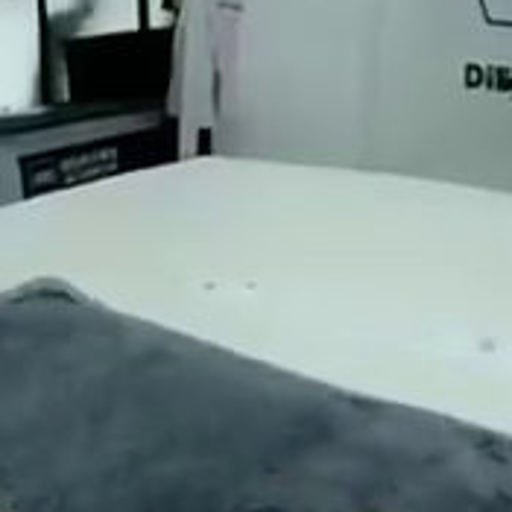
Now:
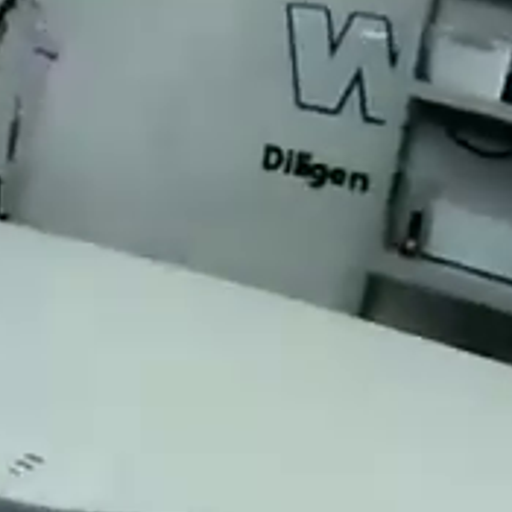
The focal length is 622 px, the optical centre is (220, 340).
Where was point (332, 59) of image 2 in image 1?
out of view
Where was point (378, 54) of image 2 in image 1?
out of view
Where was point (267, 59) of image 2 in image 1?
out of view
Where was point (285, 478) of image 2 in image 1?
out of view
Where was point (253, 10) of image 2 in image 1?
out of view
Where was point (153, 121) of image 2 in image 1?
[351, 56]
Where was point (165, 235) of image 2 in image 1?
[382, 165]
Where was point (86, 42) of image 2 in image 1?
out of view
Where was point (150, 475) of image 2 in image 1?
out of view
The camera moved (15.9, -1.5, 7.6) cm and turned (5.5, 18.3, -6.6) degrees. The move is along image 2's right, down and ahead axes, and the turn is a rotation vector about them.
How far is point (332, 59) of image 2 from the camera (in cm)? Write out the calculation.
In image 1: out of view, so can't triangulate
Depth by eye ≈ 232.4 cm
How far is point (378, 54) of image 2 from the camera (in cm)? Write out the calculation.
In image 1: out of view, so can't triangulate
Depth by eye ≈ 225.9 cm
